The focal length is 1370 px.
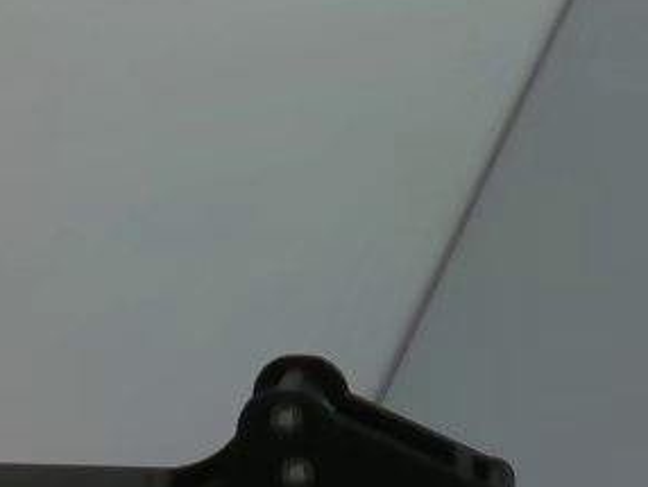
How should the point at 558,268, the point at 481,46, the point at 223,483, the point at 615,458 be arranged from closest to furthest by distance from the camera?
the point at 223,483, the point at 615,458, the point at 558,268, the point at 481,46

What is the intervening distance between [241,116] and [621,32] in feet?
0.847

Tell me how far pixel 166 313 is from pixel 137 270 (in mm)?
30

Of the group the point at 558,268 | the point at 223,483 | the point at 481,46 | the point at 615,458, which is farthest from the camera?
the point at 481,46

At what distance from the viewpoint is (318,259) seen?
827 mm

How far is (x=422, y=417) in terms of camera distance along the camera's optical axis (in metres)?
0.806

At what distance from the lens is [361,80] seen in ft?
2.771

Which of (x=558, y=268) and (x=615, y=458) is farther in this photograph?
(x=558, y=268)

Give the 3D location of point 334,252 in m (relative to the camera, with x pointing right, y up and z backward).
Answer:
(0.006, -0.006, -0.833)

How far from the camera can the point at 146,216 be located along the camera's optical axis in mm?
773

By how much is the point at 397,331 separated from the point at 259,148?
0.146 meters

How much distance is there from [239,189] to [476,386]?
179mm

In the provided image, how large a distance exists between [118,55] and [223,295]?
150 mm

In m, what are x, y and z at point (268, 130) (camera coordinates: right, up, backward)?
(-0.033, 0.067, -0.812)

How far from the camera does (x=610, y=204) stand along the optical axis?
2.603 ft

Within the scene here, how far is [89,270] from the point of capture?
75.7 centimetres

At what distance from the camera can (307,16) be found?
2.714ft

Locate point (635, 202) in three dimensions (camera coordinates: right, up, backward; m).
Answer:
(0.177, 0.023, -0.779)

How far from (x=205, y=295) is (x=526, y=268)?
0.191 m

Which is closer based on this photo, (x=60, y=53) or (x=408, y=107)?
(x=60, y=53)

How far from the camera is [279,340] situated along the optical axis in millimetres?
814

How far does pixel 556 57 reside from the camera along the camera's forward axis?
35.80 inches

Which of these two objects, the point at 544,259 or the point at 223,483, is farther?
the point at 544,259
